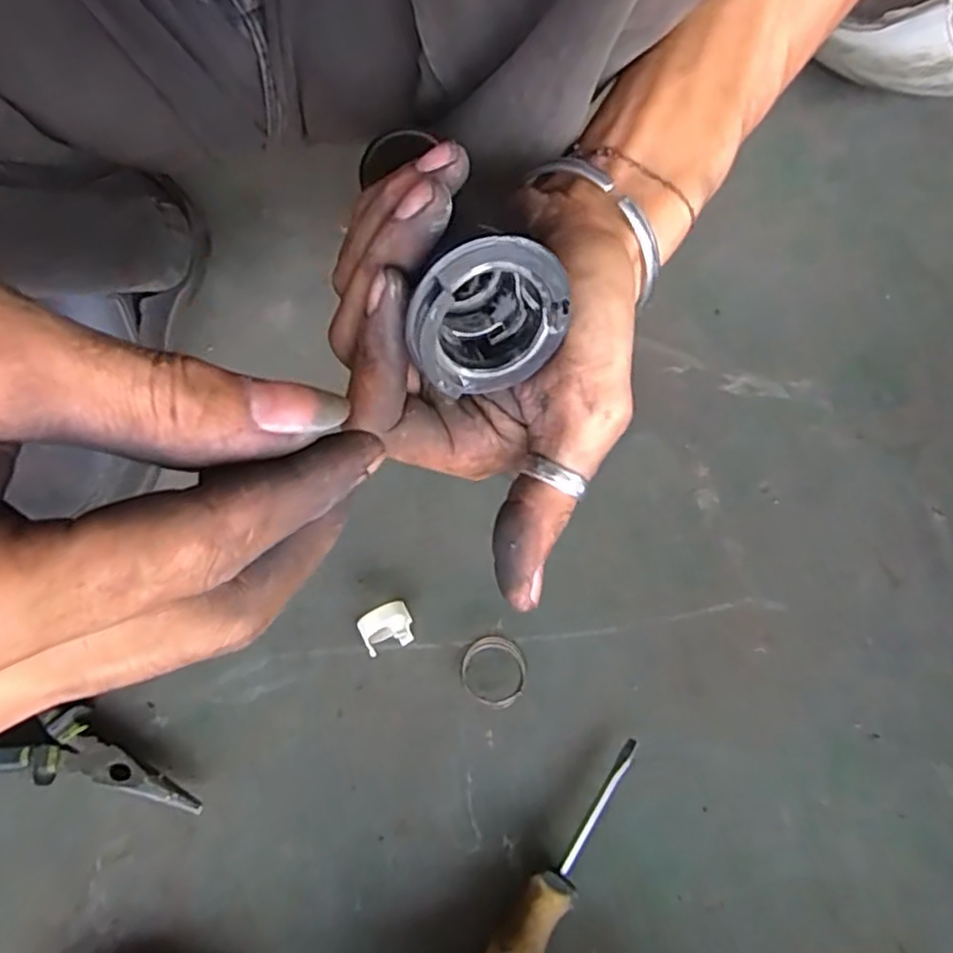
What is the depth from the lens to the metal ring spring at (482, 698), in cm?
36.7
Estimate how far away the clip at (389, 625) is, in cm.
37.1
